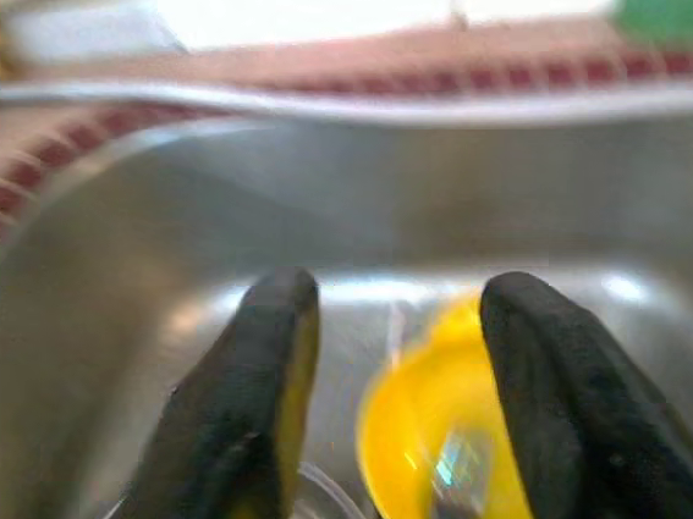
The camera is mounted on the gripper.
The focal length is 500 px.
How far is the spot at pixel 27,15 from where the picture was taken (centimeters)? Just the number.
32.1
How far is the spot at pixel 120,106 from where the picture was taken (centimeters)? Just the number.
28.8
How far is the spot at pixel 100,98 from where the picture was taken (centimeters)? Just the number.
29.1
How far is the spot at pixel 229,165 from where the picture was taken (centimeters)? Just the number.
28.9
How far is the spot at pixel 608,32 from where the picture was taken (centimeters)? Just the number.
28.3
